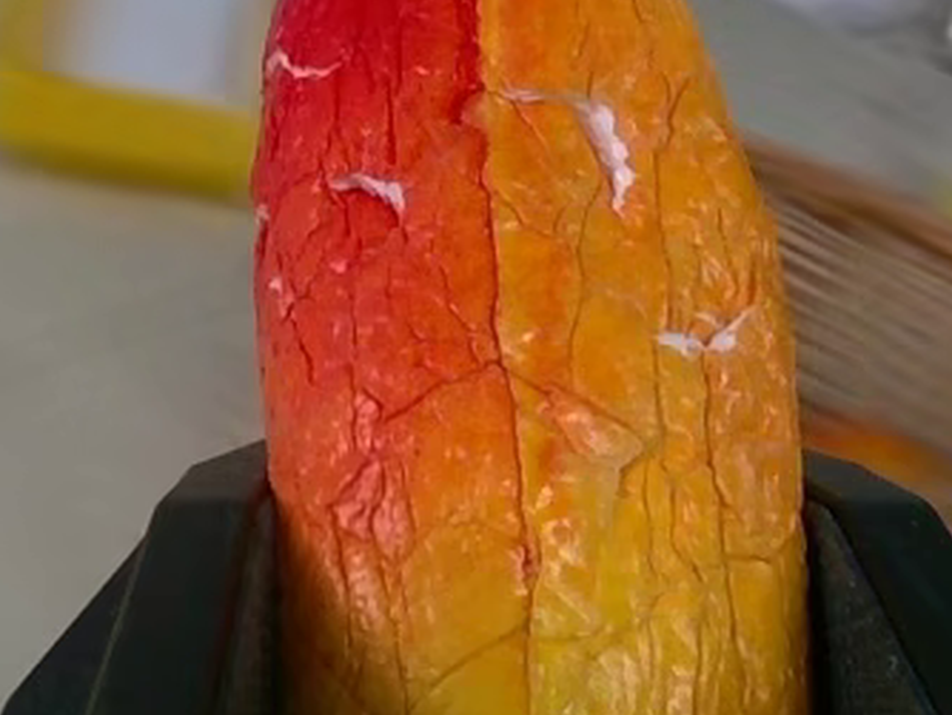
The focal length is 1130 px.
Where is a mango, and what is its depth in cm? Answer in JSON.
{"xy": [523, 505], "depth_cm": 6.6}
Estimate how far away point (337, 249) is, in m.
0.07
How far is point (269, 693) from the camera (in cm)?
7.2
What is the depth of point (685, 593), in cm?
6.7
